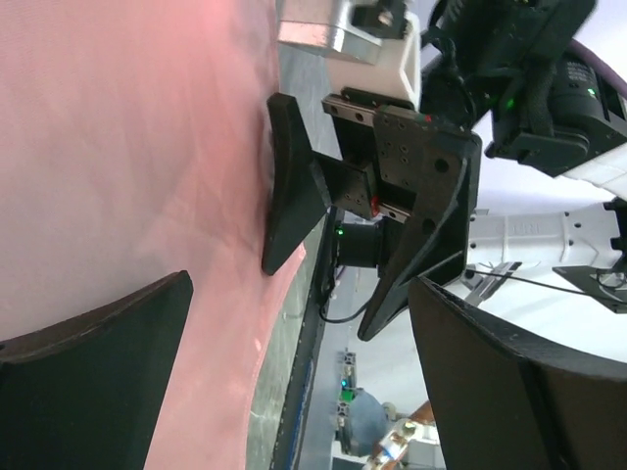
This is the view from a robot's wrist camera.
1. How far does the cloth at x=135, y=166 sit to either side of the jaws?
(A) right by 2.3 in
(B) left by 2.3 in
B
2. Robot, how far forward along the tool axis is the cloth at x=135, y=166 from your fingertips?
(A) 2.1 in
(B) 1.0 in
B
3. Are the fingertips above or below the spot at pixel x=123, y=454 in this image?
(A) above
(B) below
A
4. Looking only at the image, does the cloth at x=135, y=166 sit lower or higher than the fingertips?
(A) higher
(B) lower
A
